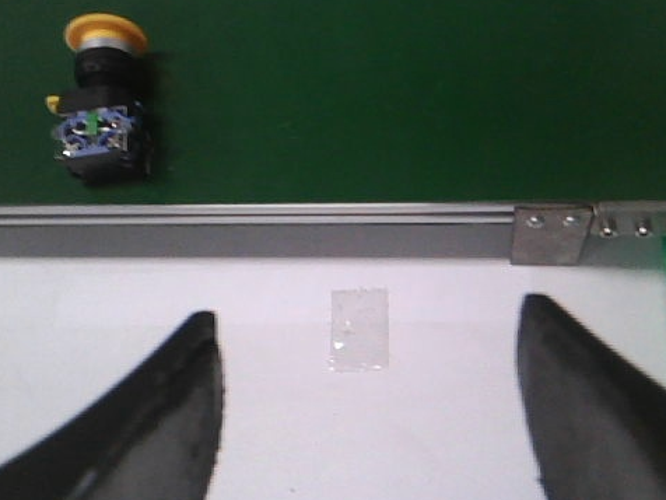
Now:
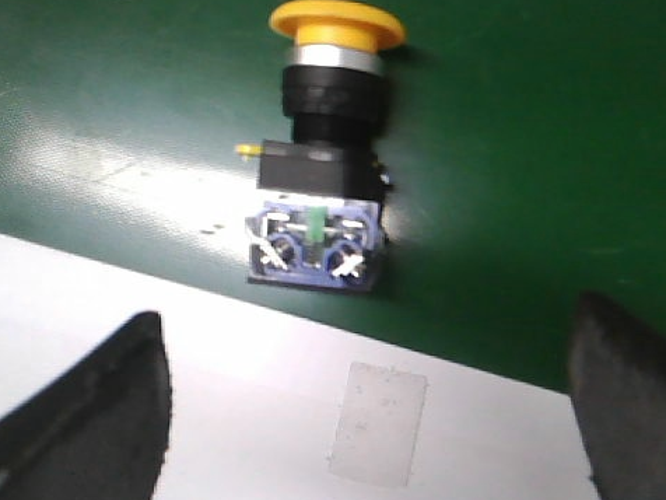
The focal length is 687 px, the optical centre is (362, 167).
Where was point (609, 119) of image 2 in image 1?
[438, 54]
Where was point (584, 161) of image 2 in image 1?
[429, 79]
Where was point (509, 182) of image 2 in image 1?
[387, 101]
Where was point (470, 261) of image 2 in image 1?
[373, 149]
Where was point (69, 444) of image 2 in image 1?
on the gripper
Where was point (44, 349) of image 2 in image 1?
[106, 338]
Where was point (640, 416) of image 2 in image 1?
on the gripper
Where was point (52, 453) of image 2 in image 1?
on the gripper
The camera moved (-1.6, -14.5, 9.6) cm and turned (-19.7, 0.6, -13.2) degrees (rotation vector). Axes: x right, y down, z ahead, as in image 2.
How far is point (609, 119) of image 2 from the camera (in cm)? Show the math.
Match in image 1: (438, 54)
Lens distortion: small
Corrected for the turn = (438, 54) rotated by (19.7, -0.6, 13.2) degrees = (496, -188)
Parallax in y = -188 - 119 = -307 px
Pixels from centre = -188 - 167 = -355 px
Depth = (focal length · move down - pixels from centre · move ahead) / parallax = (687 · (-14.5) - (-355) · 9.6) / (-307) = (-9961.5 - (-3408)) / (-307) = -6553.5 / (-307) = 21.3 cm
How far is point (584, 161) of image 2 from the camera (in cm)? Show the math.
Match in image 1: (429, 79)
Lens distortion: small
Corrected for the turn = (429, 79) rotated by (19.7, -0.6, 13.2) degrees = (478, -161)
Parallax in y = -161 - 161 = -322 px
Pixels from centre = -161 - 167 = -328 px
Depth = (focal length · move down - pixels from centre · move ahead) / parallax = (687 · (-14.5) - (-328) · 9.6) / (-322) = (-9961.5 - (-3148.8)) / (-322) = -6812.7 / (-322) = 21.2 cm
